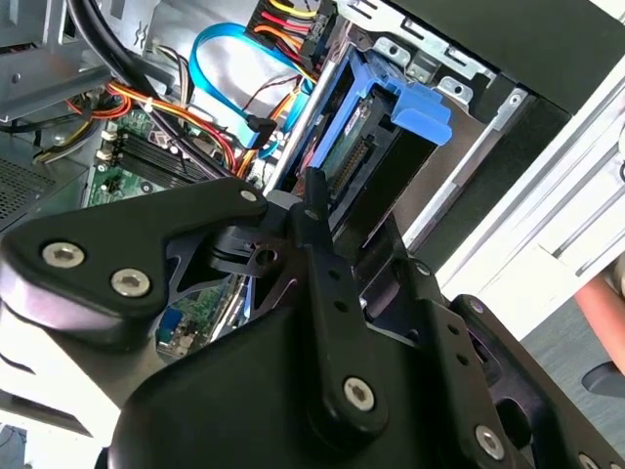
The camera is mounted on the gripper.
Measured from the camera, the farther of the surface at (481,387) and the surface at (235,194) is the surface at (235,194).
The range from the camera to the surface at (326,237) is 0.109 metres.
From the viewpoint of this photo, the surface at (381,215) is 0.139 metres away.
The surface at (496,436) lies at a distance from the surface at (80,220) of about 0.089 metres.
Seen from the camera, of the surface at (238,72) and the surface at (496,436) the further one is the surface at (238,72).
The surface at (481,387) and the surface at (235,194) sit about 0.076 metres from each other.
